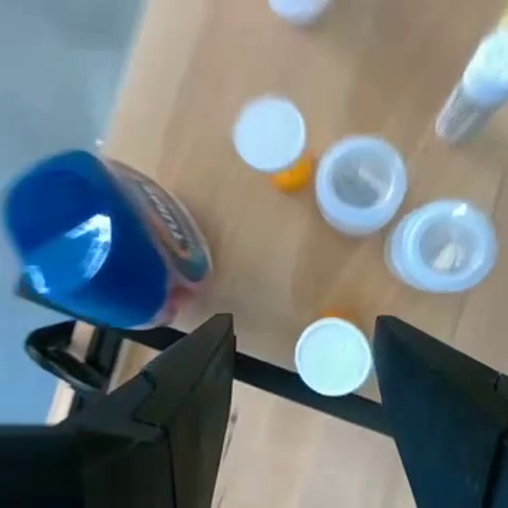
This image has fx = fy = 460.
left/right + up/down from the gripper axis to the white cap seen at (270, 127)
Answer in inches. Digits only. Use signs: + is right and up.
-0.4, 1.7
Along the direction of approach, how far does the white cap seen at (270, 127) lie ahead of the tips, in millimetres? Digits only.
70
